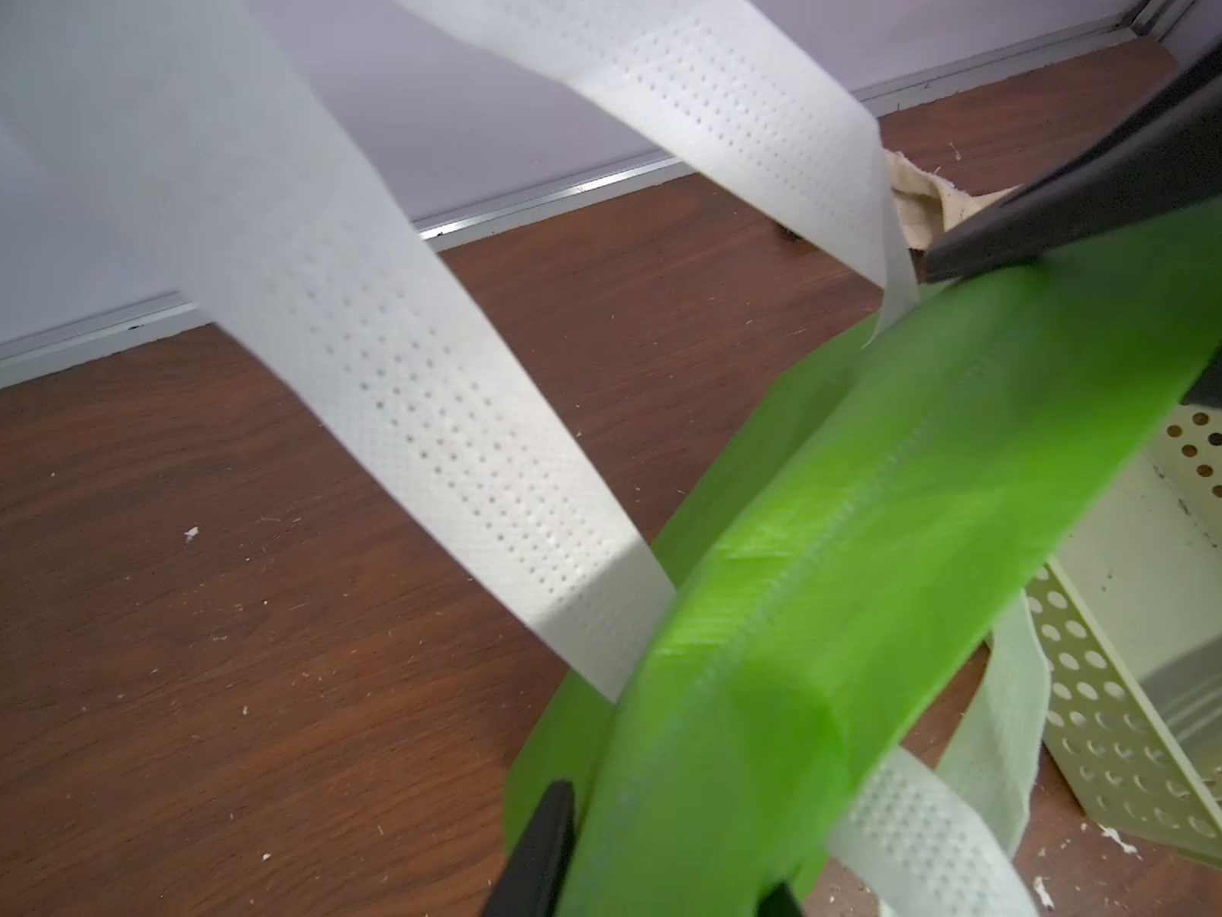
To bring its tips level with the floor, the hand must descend 20.8cm.
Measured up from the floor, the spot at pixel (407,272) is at 25.9cm.
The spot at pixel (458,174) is 2.2cm above the floor.
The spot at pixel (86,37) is 27.8cm above the floor.
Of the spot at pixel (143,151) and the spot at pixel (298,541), the spot at pixel (298,541) is lower.
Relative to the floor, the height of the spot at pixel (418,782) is 0.0cm.
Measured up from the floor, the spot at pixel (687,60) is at 25.0cm.
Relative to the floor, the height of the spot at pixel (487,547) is 23.0cm.
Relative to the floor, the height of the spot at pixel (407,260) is 26.0cm.
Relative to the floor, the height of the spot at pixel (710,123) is 24.2cm.
